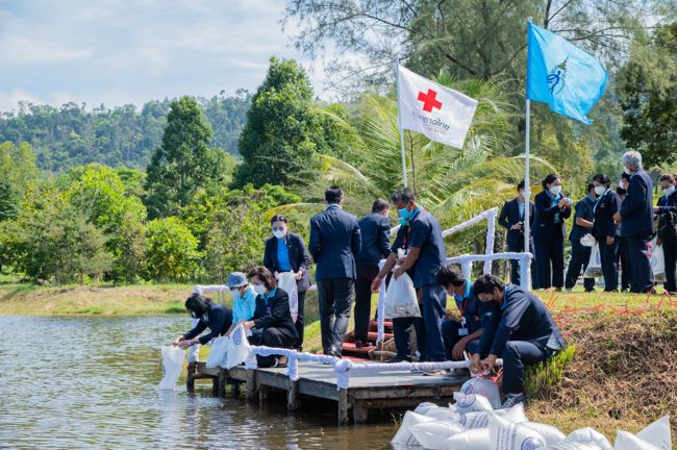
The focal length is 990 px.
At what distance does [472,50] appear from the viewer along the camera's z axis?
82.7 feet

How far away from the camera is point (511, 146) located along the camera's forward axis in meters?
24.8

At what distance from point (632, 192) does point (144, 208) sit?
1554 inches

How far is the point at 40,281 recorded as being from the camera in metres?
44.6

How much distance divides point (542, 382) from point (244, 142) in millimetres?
41184

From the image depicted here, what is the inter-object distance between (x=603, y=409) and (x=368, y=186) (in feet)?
44.2

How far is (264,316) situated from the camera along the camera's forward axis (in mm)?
11875

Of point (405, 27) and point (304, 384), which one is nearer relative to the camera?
point (304, 384)

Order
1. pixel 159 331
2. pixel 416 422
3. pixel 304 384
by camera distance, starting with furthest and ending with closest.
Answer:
pixel 159 331
pixel 304 384
pixel 416 422

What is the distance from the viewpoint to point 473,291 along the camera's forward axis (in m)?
9.17

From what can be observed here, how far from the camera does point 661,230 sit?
12.9 meters

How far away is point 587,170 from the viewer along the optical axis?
3350 centimetres

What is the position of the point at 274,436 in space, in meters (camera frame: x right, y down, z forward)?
(-0.62, 2.06, 9.63)

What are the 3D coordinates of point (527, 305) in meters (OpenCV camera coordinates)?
(1.73, 0.74, 9.09)

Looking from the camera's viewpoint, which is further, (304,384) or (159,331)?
(159,331)

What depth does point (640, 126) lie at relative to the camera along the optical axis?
24.8 meters

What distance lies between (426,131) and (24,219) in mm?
37067

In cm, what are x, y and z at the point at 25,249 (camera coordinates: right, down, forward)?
(-1455, 114, 4606)

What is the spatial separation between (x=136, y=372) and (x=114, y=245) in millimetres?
29444

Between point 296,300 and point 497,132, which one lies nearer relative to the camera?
point 296,300

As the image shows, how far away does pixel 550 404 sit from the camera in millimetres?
9258

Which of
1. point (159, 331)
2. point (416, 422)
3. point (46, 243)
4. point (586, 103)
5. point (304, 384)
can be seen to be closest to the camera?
point (416, 422)

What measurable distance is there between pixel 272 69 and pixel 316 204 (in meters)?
28.7
